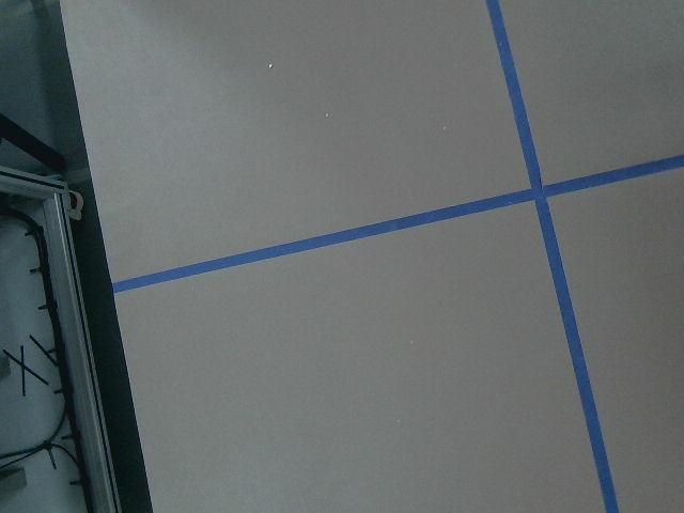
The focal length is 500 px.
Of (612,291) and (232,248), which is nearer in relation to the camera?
(612,291)

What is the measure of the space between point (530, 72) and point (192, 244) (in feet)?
1.078

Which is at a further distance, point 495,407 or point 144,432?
point 144,432

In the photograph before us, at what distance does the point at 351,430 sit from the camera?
16.91 inches

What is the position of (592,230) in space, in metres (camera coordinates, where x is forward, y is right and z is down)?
(0.402, 0.203, -0.023)

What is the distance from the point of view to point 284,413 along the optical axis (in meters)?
0.438

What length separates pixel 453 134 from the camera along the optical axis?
421mm

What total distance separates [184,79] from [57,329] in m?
1.042

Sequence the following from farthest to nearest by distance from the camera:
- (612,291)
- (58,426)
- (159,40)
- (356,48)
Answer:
(58,426) > (159,40) > (356,48) > (612,291)

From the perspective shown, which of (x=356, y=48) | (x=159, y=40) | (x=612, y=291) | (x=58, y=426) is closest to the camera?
(x=612, y=291)

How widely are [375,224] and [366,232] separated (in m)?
0.011

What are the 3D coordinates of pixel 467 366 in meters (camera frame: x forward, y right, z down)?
(0.415, 0.105, 0.090)

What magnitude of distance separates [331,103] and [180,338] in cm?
25.2

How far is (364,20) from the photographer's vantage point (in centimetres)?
43.5

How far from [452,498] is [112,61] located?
50.1cm

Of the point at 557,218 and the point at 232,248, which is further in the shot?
the point at 232,248

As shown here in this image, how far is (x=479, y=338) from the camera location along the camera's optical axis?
41.4cm

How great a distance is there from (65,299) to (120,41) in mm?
977

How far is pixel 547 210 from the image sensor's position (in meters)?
0.408

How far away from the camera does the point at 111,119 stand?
46.9 centimetres

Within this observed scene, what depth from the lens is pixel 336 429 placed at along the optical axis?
43.2 centimetres

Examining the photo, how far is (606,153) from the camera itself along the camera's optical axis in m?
0.401

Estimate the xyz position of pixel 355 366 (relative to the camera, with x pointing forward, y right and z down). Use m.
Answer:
(0.430, 0.012, 0.093)
